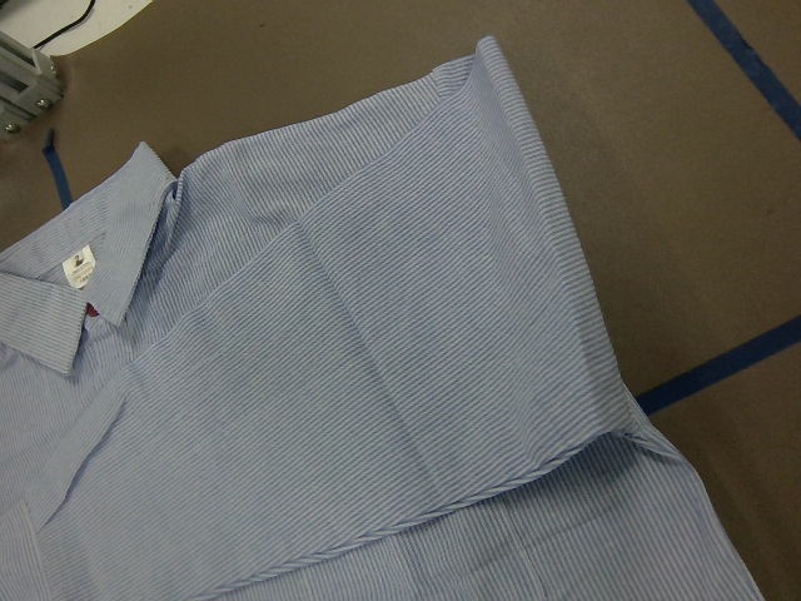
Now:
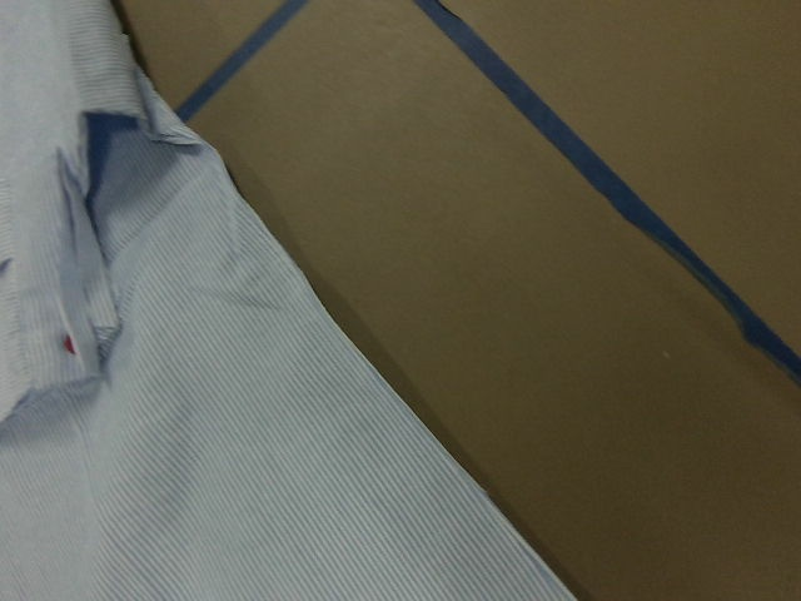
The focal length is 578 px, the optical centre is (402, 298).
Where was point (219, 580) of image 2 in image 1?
out of view
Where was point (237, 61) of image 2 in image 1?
[727, 366]
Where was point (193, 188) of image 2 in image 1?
[656, 502]
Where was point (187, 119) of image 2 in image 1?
[650, 414]
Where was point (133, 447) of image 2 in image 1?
out of view
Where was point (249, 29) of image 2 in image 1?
[748, 332]
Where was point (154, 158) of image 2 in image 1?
[608, 449]
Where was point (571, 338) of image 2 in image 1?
out of view
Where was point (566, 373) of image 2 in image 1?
out of view
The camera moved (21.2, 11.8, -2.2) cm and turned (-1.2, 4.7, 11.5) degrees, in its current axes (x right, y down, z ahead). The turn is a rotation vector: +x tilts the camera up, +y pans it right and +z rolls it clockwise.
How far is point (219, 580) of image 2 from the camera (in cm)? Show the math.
Same point in image 1: out of view, so can't triangulate
Depth by eye ≈ 26.3 cm
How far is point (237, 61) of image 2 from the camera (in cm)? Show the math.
Same point in image 1: (727, 366)
Lens distortion: small
Corrected for the turn = (727, 366) rotated by (1.2, -4.7, -11.5) degrees = (673, 293)
Disparity in x = 673 − 237 = 436 px
Pixels from centre = 673 − 402 = 271 px
Depth = (focal length × move right − pixels from centre × move ahead) / disparity = (578 × 21.2 − 271 × (-2.2)) / 436 = (12253.6 − (-596.2)) / 436 = 12849.8 / 436 = 29.5 cm
